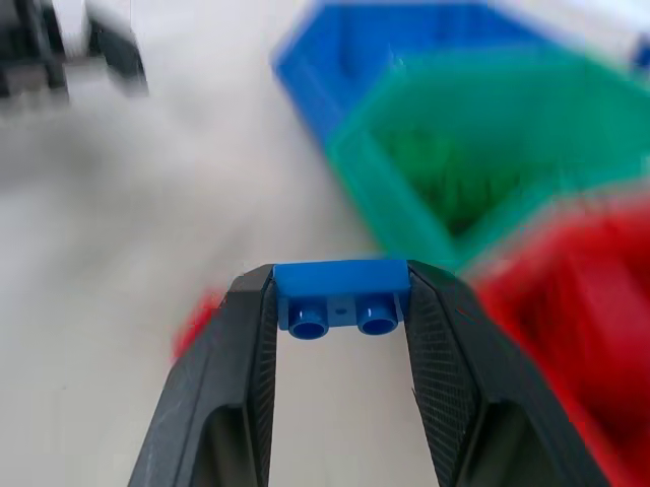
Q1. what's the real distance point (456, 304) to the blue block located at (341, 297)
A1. ~2.7 cm

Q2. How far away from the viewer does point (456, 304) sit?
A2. ~7.2 cm

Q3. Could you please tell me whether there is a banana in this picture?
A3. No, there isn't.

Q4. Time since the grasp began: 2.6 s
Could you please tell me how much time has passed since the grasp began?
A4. It has been 2.6 s since the grasp began.

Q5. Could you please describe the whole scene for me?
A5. Two dark gripper fingers hold a small blue toy brick above a pale surface. Blue, green and red bins sit blurred on the right, with a small red object behind the left finger. Some dark, out-of-focus equipment is visible at the top left.

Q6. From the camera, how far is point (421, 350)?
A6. ~8.3 cm

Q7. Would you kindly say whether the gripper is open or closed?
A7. The gripper is partly open, with its fingers closed around an object.

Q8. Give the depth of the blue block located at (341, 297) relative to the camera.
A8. ~9.1 cm

